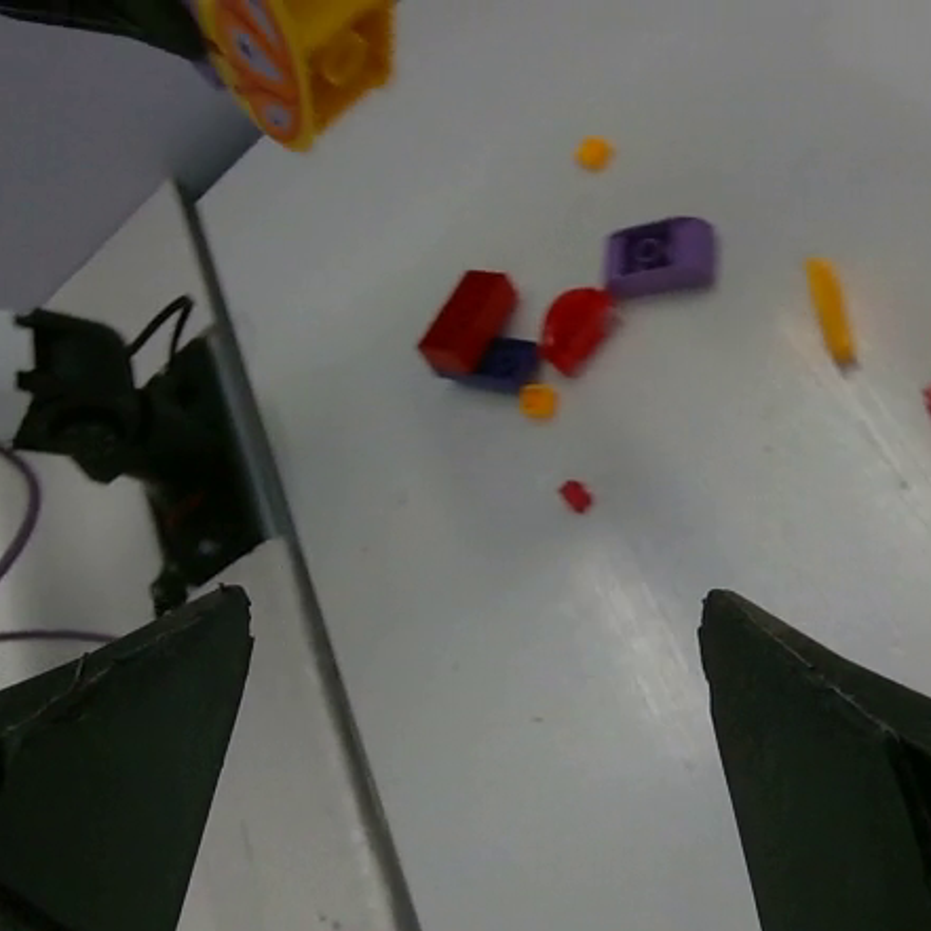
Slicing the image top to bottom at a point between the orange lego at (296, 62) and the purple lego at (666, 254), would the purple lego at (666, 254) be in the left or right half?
right

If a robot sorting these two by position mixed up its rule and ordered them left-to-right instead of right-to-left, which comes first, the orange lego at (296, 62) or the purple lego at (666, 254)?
the orange lego

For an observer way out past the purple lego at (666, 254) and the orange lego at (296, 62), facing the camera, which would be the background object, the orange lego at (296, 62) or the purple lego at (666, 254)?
the orange lego

